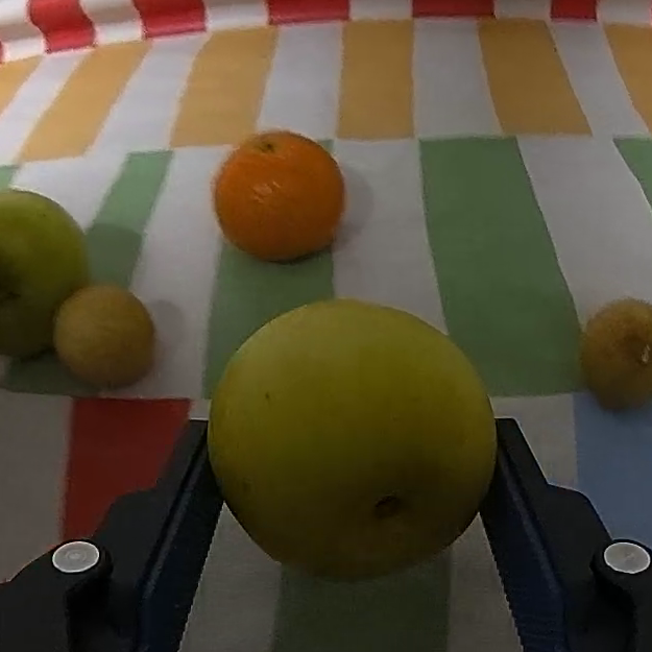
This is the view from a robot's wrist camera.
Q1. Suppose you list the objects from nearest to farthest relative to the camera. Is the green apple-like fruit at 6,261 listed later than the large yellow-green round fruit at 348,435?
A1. Yes

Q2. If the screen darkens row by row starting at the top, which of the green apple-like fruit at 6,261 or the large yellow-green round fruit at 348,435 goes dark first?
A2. The green apple-like fruit

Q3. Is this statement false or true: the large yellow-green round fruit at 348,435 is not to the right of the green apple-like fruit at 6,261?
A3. False

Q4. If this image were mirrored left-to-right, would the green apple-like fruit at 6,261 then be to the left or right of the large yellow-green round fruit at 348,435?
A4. Right

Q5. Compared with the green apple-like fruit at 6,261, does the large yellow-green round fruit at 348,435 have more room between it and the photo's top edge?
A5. Yes

